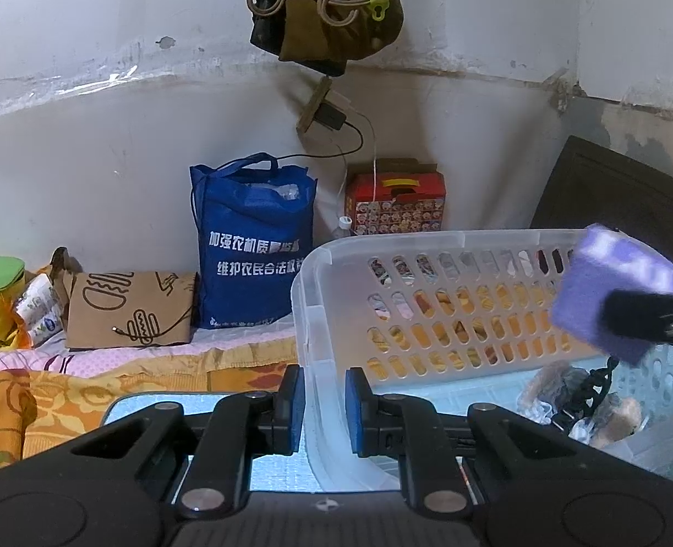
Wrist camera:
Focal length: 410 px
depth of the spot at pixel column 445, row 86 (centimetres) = 93.4
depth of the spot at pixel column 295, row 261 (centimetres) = 85.5
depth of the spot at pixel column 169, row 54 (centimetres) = 70.0
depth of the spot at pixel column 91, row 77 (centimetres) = 66.0
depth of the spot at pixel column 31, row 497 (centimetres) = 4.8
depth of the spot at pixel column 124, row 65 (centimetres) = 67.6
